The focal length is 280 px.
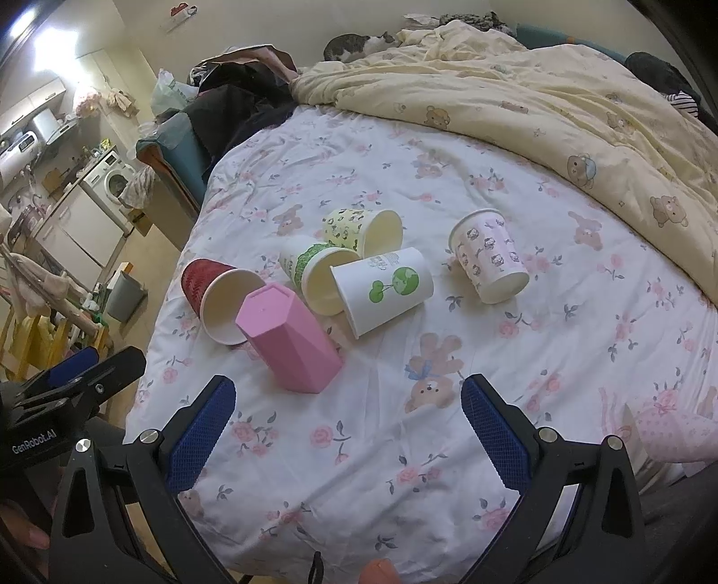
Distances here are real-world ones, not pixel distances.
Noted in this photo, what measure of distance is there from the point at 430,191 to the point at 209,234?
0.367 meters

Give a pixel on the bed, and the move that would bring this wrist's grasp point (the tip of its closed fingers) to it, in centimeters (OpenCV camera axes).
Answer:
(449, 148), offset (16.9, -28.8, 26.5)

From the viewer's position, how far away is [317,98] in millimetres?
716

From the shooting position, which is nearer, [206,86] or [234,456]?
[234,456]

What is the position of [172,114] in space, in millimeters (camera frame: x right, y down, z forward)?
(-617, -648, 665)

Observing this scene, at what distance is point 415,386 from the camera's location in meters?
0.224

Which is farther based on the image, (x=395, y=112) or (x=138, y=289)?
(x=138, y=289)

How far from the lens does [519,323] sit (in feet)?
0.743

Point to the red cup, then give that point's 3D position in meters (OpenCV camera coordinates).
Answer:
(210, 292), at (-0.137, -0.006, 0.252)

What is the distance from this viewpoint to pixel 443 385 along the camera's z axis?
0.215 m

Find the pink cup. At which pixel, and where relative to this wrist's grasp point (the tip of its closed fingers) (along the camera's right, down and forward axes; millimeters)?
(286,342), offset (-46, -5, 69)

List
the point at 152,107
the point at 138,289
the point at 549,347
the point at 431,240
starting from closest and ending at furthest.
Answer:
the point at 549,347
the point at 431,240
the point at 152,107
the point at 138,289

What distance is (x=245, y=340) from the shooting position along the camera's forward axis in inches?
11.76

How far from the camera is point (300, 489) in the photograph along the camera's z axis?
0.618 feet

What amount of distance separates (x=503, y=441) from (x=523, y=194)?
0.351 m

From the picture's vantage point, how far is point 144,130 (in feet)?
2.174

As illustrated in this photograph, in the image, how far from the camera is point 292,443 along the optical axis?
22.1 cm

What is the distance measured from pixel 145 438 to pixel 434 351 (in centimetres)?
22.8

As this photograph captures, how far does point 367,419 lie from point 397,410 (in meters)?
0.027

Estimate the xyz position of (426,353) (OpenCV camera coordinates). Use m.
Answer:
(0.070, 0.049, 0.240)
